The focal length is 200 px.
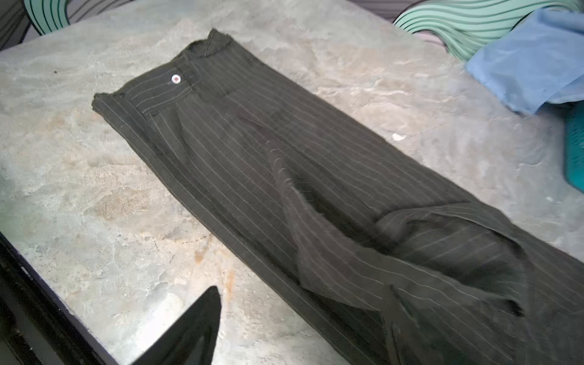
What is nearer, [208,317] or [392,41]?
[208,317]

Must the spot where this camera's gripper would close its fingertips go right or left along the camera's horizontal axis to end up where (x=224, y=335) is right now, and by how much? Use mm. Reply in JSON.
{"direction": "left", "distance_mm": 69}

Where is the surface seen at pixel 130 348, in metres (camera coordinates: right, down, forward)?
(-0.149, 0.140, 0.181)

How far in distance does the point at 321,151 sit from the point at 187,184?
0.573ft

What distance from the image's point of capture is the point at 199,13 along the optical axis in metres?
0.413

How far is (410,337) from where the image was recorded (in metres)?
0.070

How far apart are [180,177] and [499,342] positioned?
1.284 ft

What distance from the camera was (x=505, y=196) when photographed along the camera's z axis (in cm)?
31.0

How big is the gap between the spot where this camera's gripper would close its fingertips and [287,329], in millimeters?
139

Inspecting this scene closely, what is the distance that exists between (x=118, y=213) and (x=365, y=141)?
0.317 metres

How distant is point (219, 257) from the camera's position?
8.73 inches

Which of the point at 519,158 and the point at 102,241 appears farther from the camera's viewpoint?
the point at 519,158

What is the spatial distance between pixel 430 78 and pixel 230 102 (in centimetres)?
39.7

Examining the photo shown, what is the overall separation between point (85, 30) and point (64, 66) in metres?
0.089

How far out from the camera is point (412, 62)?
435 millimetres

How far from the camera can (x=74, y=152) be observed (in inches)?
9.95

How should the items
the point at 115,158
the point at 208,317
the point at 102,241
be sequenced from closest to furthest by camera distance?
the point at 208,317 → the point at 102,241 → the point at 115,158

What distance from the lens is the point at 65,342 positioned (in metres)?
0.178

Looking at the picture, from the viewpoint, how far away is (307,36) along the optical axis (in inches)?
16.78

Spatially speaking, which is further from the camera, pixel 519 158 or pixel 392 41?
pixel 392 41

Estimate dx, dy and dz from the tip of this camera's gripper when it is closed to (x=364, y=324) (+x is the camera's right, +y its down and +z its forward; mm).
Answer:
(66, 84, 109)

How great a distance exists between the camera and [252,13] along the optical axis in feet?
1.437

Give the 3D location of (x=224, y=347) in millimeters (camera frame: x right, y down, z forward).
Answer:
(-69, 146, 189)

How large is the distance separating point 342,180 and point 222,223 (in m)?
0.153

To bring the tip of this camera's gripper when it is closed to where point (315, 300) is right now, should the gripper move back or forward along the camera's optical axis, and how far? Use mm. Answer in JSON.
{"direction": "forward", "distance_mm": 109}

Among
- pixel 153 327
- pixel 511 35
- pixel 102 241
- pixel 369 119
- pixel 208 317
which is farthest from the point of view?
pixel 511 35

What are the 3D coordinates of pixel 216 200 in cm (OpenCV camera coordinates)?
(-9.6, 2.3, 24.0)
